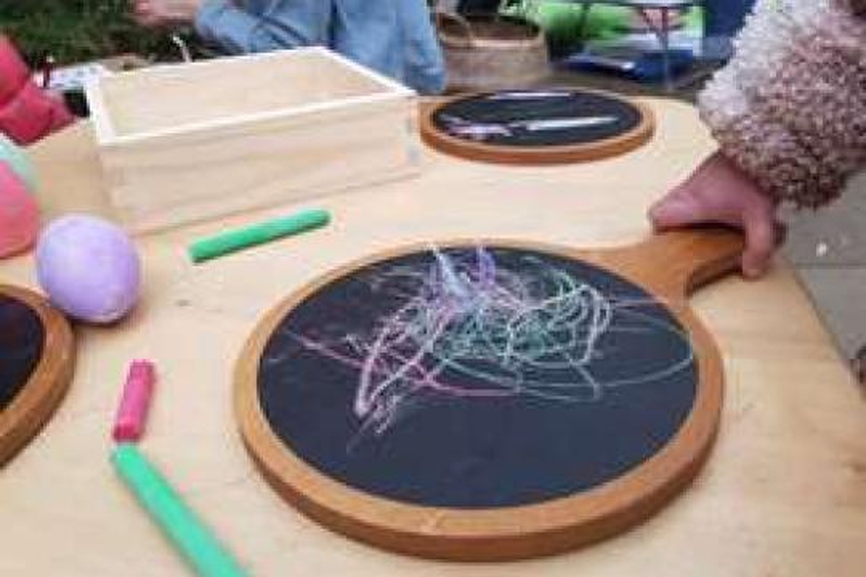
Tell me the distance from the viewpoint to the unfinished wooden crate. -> 0.874 m.
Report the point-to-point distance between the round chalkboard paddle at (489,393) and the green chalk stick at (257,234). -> 0.225 m.
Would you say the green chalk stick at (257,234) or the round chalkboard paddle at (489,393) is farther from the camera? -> The green chalk stick.
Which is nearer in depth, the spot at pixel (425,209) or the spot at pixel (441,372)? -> The spot at pixel (441,372).
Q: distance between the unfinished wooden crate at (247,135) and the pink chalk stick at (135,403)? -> 0.215 m.
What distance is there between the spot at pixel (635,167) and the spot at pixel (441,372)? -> 0.291 m.
